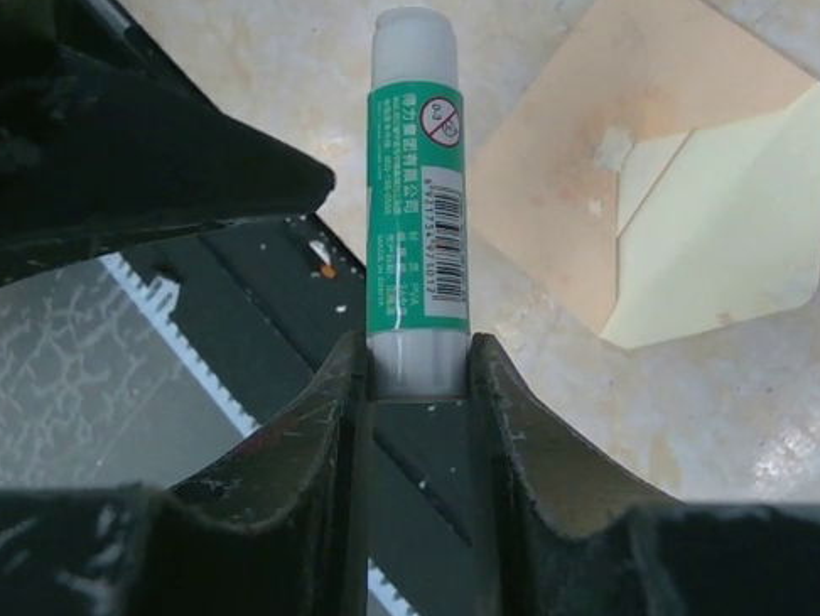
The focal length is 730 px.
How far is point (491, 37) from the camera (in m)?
0.397
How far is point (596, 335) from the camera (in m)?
0.379
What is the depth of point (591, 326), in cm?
37.8
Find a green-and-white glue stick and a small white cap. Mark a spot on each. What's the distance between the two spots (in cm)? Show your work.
Green-and-white glue stick: pixel (417, 297), depth ≈ 12.9 cm
Small white cap: pixel (412, 44), depth ≈ 14.1 cm
Offset in the image plane ≈ 4.8 cm
Depth offset = 14.1 - 12.9 = 1.2 cm
Distance = √(offset in the image plane² + depth offset²) = √(4.8² + 1.2²) = 4.9 cm
